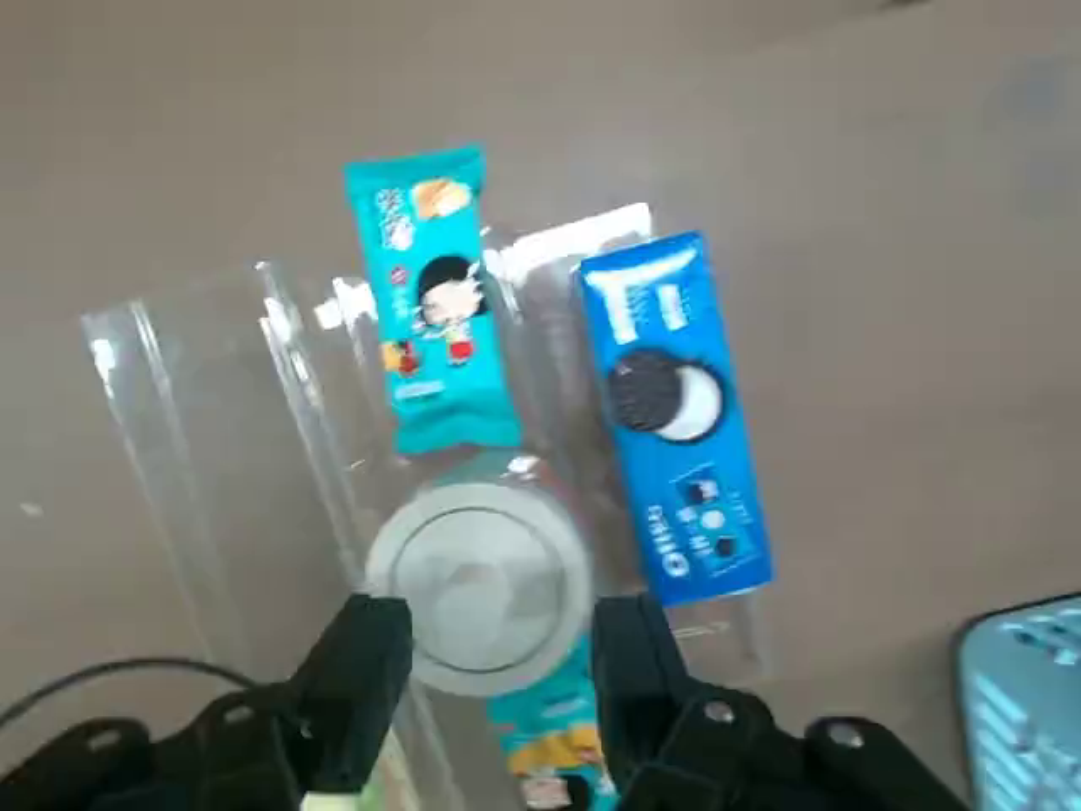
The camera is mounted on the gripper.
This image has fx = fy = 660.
Query: Sanity check: how long is the blue biscuit box at (662,355) really? Reply in plain English.
Result: My estimate is 7 inches.
